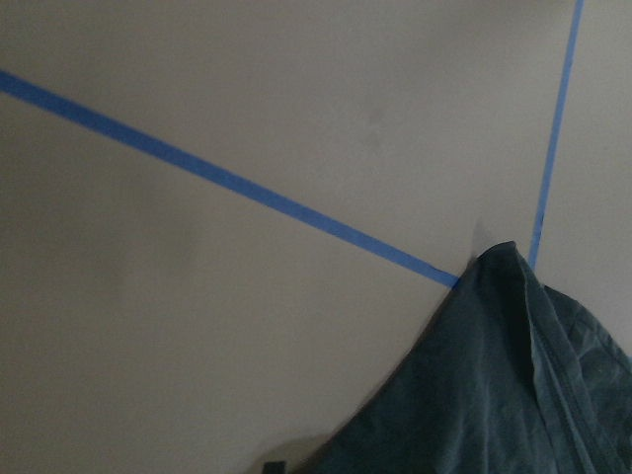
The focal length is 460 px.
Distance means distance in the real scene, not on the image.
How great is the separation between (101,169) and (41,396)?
112 millimetres

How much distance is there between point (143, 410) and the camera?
234 millimetres

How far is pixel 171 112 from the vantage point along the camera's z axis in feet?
0.823

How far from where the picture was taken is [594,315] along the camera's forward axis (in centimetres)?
41.1

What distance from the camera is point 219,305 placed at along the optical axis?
25.6 centimetres

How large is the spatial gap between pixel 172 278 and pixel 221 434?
90 mm

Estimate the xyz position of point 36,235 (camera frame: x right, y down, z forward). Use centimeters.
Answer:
(-13.3, -0.2, 21.8)

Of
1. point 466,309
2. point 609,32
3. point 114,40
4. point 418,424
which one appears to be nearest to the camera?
point 114,40

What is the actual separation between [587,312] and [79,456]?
15.39 inches

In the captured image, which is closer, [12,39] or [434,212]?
[12,39]

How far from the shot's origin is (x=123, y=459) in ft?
0.750

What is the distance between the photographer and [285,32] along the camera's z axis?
0.939 feet

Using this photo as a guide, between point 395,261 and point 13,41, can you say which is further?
point 395,261

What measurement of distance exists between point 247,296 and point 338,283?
0.061 meters

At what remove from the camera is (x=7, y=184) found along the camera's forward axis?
0.214 metres

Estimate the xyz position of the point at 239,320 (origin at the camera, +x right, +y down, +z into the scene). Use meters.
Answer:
(-0.044, 0.046, 0.260)

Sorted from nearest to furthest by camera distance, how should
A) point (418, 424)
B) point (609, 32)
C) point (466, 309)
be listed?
point (418, 424)
point (466, 309)
point (609, 32)

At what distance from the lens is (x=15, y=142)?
21.6 centimetres

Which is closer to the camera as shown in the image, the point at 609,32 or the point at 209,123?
the point at 209,123

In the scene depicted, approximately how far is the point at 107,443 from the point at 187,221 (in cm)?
11.8

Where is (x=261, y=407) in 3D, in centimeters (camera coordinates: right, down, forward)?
(-3.2, 9.6, 26.3)

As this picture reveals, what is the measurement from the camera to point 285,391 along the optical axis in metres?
0.270

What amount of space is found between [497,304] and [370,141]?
0.508 feet
